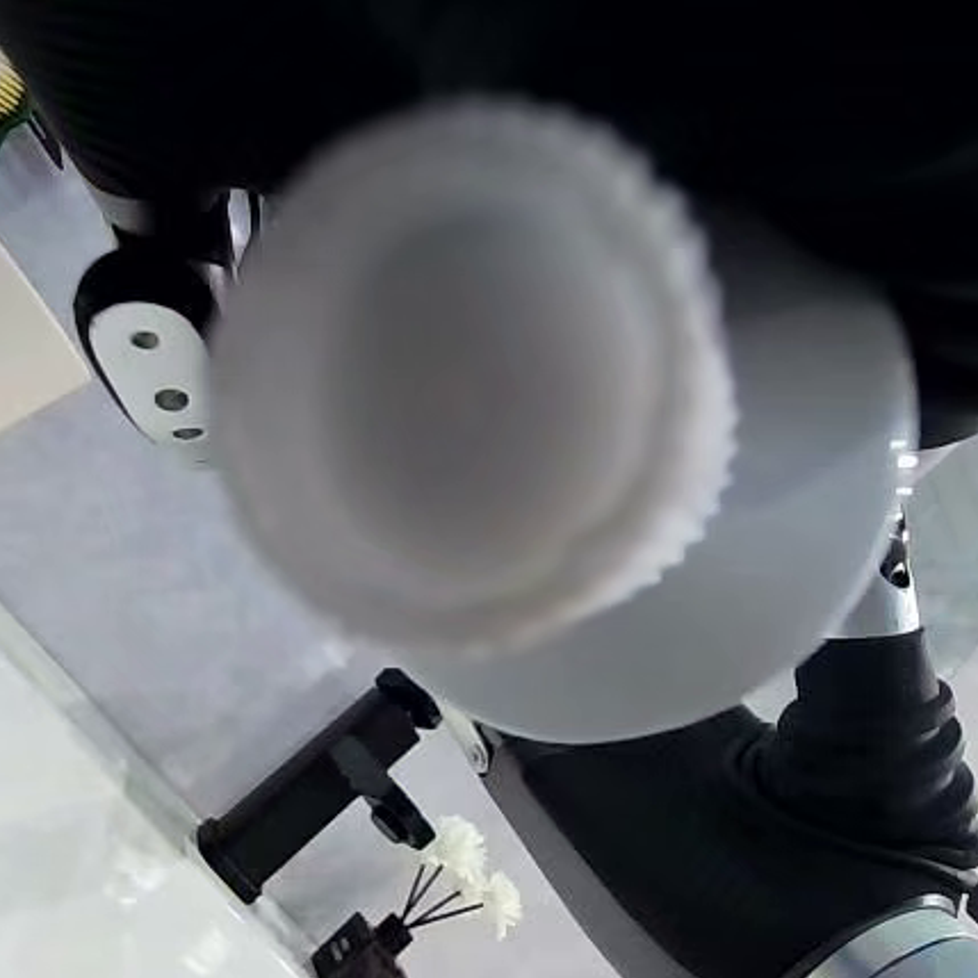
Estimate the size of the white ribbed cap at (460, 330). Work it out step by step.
True size ≈ 4.4 cm
Opposite edges: (429, 110), (506, 648)
Size in the image = √((506 − 429)² + (648 − 110)²) = 543 px
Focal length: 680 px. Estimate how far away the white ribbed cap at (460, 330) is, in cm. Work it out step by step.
Depth = focal length × true size ÷ size in the image = 680 × 4.4 ÷ 543 = 5.5 cm
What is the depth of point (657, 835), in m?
0.12
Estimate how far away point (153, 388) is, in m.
0.10
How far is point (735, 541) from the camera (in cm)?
6.0
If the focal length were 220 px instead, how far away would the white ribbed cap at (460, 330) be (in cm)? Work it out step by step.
Depth = focal length × true size ÷ size in the image = 220 × 4.4 ÷ 543 = 1.8 cm
